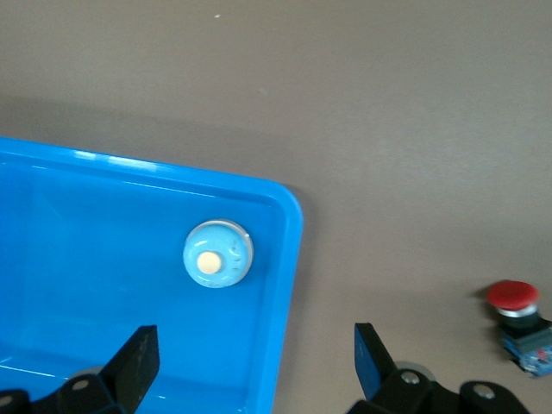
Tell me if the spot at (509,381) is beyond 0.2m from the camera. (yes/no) Yes
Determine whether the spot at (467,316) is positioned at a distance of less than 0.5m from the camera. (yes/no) Yes
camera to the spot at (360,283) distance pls Looks like 0.323m.
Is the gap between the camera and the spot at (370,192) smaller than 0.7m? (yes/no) Yes
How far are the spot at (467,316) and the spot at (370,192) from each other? It's about 0.153m.
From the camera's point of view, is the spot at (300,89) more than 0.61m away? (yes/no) No
